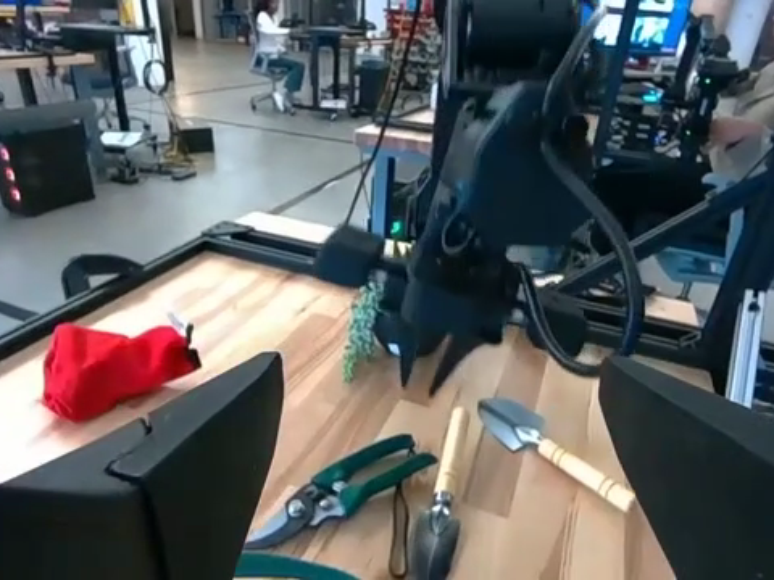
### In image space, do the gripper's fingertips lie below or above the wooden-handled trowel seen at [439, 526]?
above

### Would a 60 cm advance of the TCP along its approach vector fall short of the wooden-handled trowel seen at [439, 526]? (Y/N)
N

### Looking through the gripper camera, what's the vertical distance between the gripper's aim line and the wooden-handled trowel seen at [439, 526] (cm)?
down by 25.7

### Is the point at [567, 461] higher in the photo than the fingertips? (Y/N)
N

